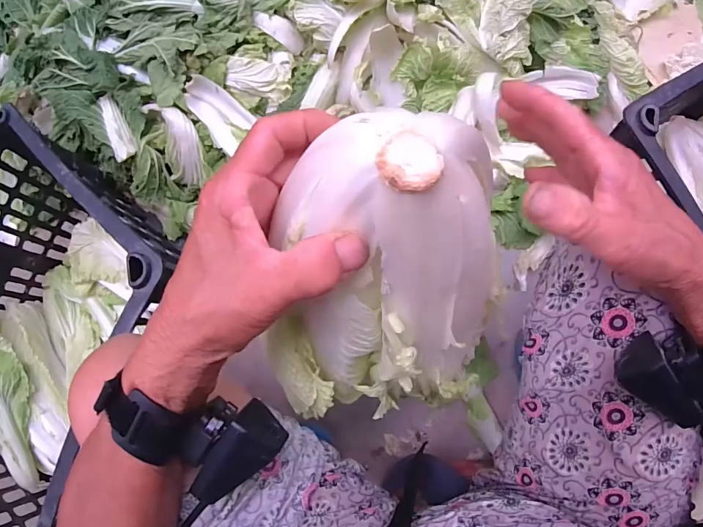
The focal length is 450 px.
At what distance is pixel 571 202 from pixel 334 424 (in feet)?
1.667

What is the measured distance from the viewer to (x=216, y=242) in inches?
7.46

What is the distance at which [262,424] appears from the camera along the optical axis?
0.227 meters

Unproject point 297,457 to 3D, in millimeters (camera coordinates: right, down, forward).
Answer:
(-44, 141, 308)

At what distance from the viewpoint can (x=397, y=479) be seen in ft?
1.921

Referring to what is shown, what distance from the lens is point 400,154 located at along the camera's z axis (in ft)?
0.544

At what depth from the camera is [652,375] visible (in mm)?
204

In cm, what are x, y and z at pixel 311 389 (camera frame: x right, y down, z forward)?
(-2.8, 8.2, 29.0)

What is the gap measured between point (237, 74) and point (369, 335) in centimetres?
44.6

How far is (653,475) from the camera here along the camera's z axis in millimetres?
233

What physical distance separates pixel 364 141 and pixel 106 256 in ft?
1.700

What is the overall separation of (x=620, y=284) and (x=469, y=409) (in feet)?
1.211

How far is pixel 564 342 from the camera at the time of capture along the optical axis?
11.12 inches

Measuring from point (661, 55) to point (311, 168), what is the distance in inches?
30.25

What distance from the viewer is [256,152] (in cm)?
19.5

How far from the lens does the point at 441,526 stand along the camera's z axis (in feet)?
0.964

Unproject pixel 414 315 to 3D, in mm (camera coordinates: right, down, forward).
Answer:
(31, 26, 225)
